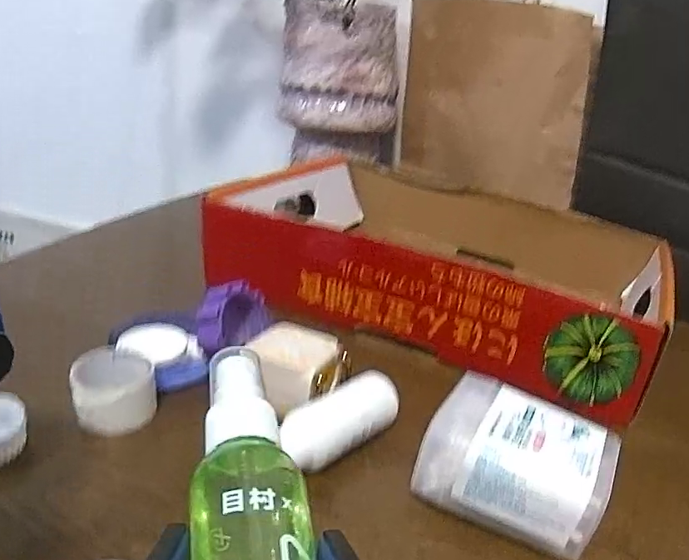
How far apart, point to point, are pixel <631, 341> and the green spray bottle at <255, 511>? My estimate is 278 millimeters.
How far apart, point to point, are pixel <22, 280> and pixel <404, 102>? My estimate is 455 millimeters.
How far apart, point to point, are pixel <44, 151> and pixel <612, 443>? My estimate is 1115 millimeters.
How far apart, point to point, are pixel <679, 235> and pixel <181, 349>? My estimate is 459 millimeters.
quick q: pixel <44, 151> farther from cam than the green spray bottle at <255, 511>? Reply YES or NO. YES
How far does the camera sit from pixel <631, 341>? Maybe 332 millimeters.
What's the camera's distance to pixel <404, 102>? About 696 millimeters.
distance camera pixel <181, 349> 342 millimeters, roughly.
